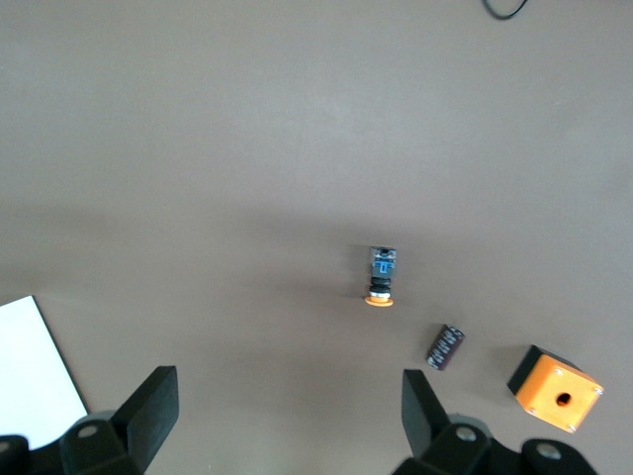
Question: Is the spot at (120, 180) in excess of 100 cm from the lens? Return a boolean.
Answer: false

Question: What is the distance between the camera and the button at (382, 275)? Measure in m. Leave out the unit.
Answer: 0.523

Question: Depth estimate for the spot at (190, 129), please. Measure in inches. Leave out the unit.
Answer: 21.0

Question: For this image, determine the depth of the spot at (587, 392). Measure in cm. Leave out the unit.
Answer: 50.2

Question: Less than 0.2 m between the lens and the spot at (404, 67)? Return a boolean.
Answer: false

